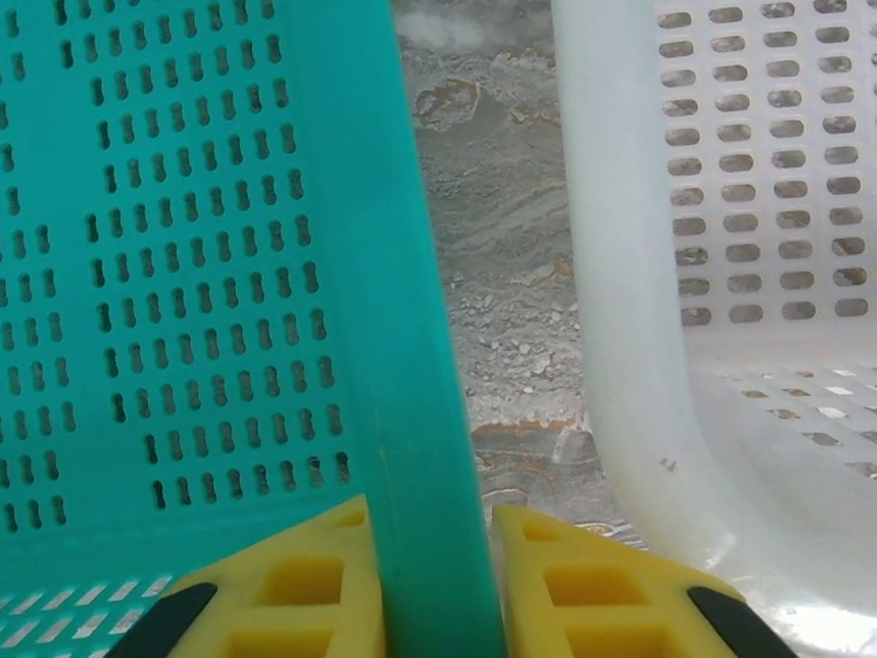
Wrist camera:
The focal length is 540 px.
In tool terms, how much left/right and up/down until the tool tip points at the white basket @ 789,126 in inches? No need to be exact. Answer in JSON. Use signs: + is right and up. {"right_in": 4, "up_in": 2}
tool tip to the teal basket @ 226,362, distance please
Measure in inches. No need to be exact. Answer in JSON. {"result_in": 4}
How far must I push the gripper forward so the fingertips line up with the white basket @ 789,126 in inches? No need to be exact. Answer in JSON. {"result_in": 4}
